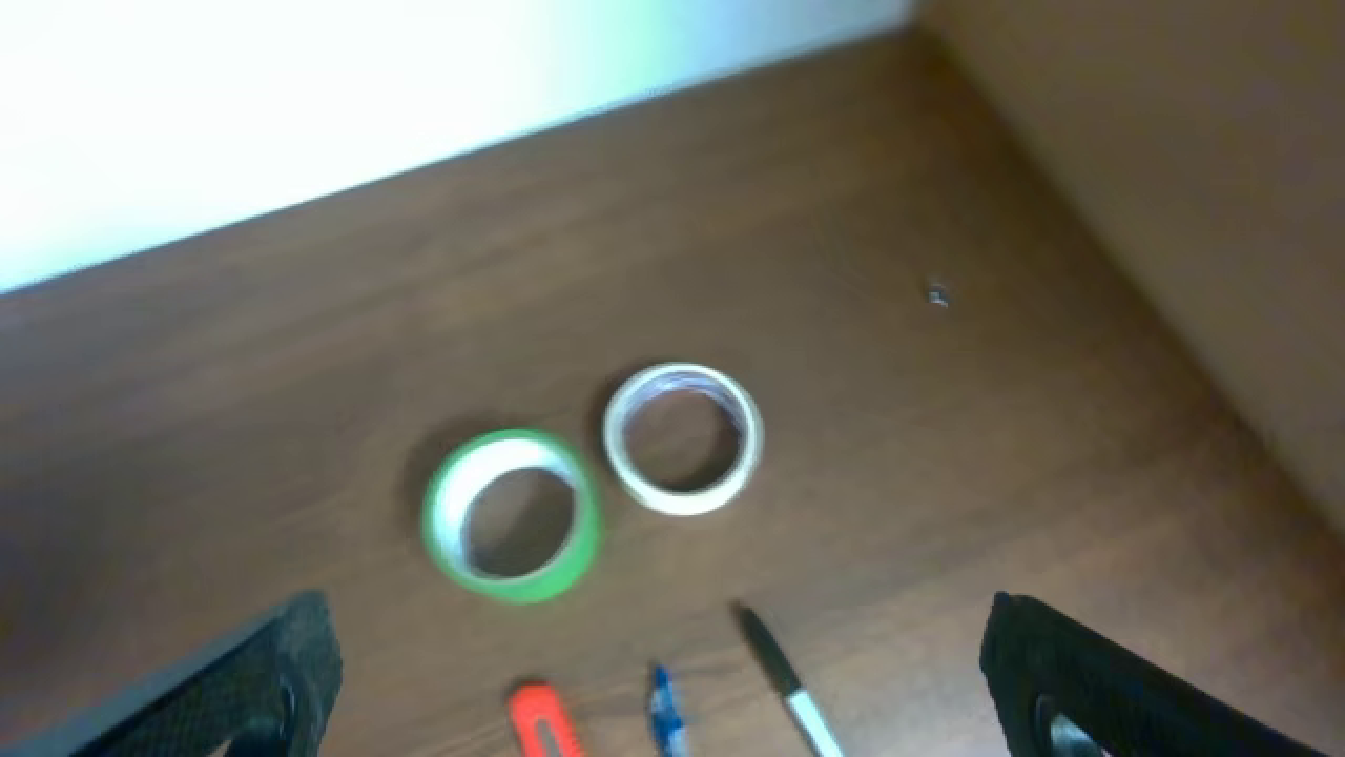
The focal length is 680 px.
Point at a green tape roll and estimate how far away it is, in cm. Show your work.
Position in the image: (511, 451)
Endpoints: (423, 516), (599, 516)
Size in pixels = 599 - 423 = 176 px
True size ≈ 9.3 cm
Distance = focal length × true size / size in pixels = 680 × 9.3 / 176 = 35.9 cm
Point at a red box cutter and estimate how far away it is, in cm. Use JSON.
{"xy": [543, 726], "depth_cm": 35.8}
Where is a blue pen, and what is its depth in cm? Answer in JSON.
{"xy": [665, 718], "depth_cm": 36.2}
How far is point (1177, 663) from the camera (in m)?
0.38
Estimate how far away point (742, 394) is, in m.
0.42
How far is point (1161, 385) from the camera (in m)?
0.45
